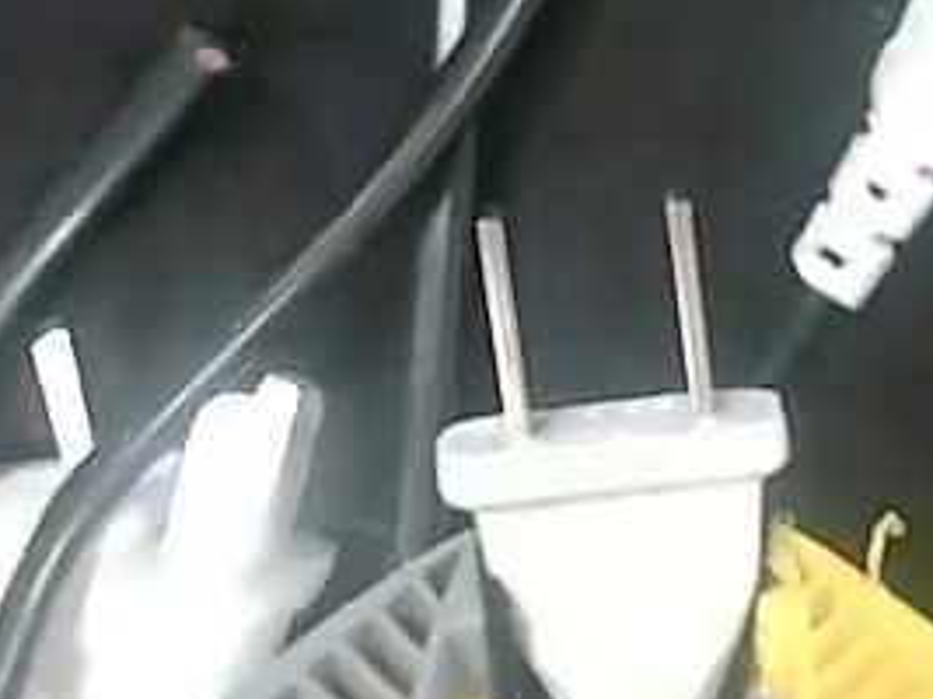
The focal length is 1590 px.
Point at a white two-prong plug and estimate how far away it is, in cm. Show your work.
Pixel: (616, 508)
Edges: (481, 542), (755, 578)
Apparent size = √((755 - 481)² + (578 - 542)²) = 276 px
Physical size ≈ 2.1 cm
Distance = focal length · physical size / apparent size = 1590 · 2.1 / 276 = 12.1 cm
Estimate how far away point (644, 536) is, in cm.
12.2
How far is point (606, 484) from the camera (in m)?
0.120
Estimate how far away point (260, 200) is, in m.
0.141
